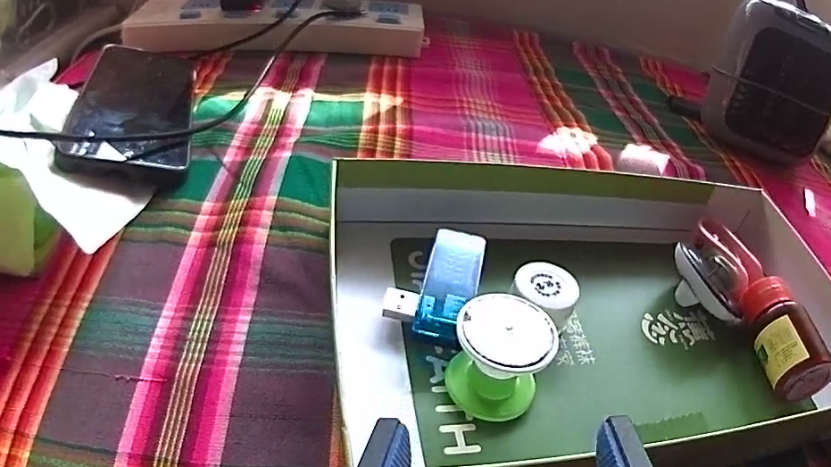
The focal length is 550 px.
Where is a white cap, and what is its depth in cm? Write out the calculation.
Location: (546, 288)
Opposite edges: (522, 265), (574, 308)
Size in the image = √((574 − 522)² + (308 − 265)²) = 67 px
Real size ≈ 2.8 cm
Distance from the camera = focal length × real size / size in the image = 550 × 2.8 / 67 = 23.0 cm
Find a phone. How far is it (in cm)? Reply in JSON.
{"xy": [131, 112], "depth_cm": 24.8}
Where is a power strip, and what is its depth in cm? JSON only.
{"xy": [278, 28], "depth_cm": 36.9}
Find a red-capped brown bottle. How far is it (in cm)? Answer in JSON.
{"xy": [792, 345], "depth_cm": 21.9}
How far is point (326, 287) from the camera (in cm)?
22.0
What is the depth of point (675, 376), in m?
0.228
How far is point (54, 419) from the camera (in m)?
0.146
